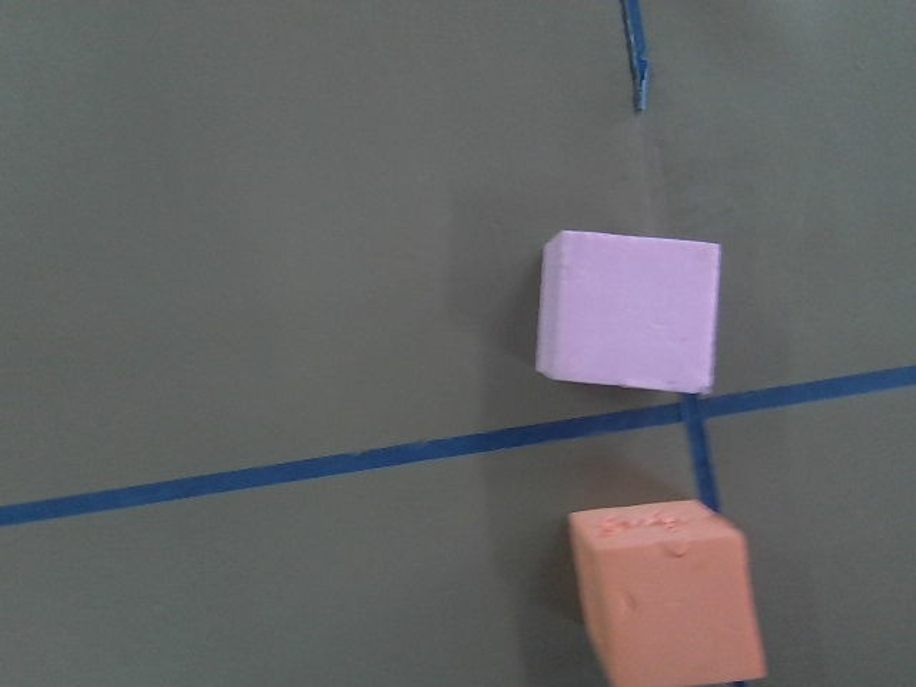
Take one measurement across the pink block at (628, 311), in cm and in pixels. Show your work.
Physical size ≈ 5.8 cm
Endpoints: (622, 385), (635, 238)
Apparent size = √((635 - 622)² + (385 - 238)²) = 148 px
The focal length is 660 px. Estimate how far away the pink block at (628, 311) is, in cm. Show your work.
Depth = focal length × physical size / apparent size = 660 × 5.8 / 148 = 25.9 cm
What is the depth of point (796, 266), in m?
0.319
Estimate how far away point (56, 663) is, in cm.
33.0
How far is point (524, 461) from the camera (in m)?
0.322
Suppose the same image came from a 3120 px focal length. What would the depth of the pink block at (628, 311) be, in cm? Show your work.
Depth = focal length × physical size / apparent size = 3120 × 5.8 / 148 = 122.3 cm
